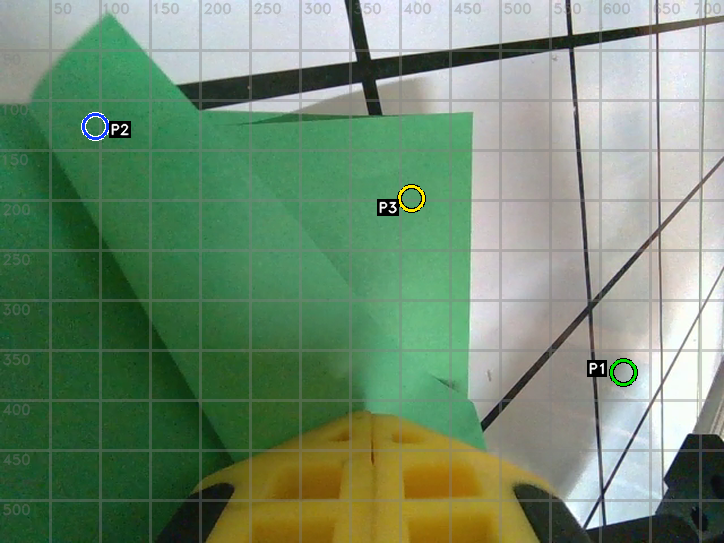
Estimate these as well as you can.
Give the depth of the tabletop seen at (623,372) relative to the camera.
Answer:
22.0 cm.
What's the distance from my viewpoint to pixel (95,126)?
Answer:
5.7 cm.
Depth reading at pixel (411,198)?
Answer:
9.5 cm.
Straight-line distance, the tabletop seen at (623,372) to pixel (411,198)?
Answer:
18.5 cm.
